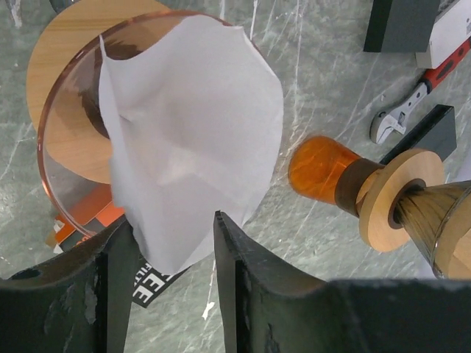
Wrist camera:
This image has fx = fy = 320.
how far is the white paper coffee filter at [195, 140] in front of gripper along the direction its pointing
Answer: 2.7 centimeters from the fingertips.
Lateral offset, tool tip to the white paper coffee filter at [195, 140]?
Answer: Approximately 0.8 centimeters right.
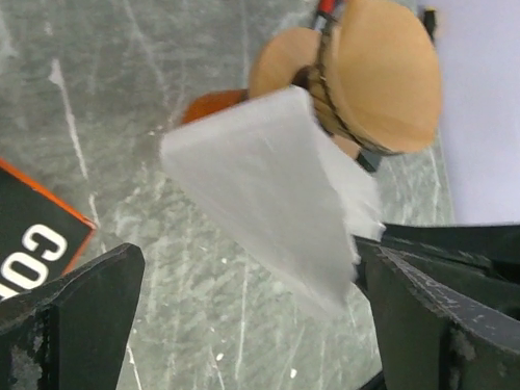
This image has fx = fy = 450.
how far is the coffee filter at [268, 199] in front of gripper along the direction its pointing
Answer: 2.3 centimeters from the fingertips.
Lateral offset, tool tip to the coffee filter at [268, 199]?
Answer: Approximately 0.5 centimeters right.
